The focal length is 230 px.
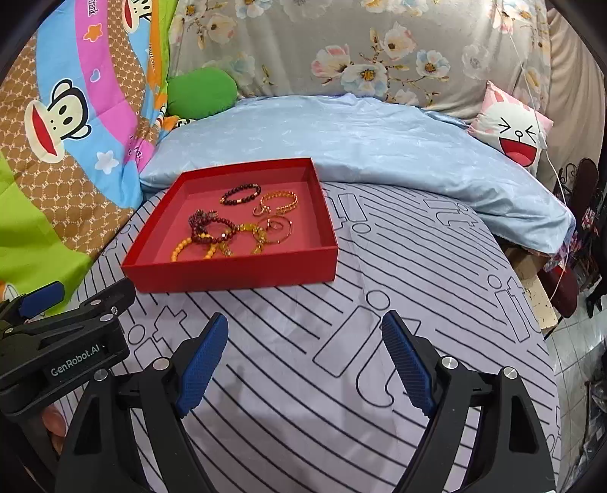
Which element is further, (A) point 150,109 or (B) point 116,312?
(A) point 150,109

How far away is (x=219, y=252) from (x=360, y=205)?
21.9 cm

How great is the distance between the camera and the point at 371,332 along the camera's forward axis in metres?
0.204

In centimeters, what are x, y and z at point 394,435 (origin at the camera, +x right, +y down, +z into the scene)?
(7.0, 14.2, 13.4)

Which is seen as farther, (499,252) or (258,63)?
(258,63)

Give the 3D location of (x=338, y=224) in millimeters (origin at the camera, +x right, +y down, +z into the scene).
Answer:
(46, -42, 318)

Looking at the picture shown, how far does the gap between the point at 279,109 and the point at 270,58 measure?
1.077ft

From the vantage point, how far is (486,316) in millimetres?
200

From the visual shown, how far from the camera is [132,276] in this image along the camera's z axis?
0.697 feet

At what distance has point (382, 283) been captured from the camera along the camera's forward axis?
9.66 inches

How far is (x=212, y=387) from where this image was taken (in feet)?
0.550

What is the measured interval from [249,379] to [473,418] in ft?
0.673

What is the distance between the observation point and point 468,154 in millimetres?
523

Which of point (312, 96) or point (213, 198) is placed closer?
point (213, 198)

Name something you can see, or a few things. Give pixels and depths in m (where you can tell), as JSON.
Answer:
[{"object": "shallow red box", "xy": [228, 277], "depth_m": 0.225}, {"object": "gold chain bracelet", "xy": [279, 201]}, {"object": "dark bead bracelet", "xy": [241, 193]}, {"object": "yellow bead bracelet", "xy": [180, 247]}, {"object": "rabbit-face cushion", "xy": [512, 129]}]

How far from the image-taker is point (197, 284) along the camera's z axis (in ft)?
0.754

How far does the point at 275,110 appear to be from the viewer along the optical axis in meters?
0.775

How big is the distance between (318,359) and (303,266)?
0.088 meters
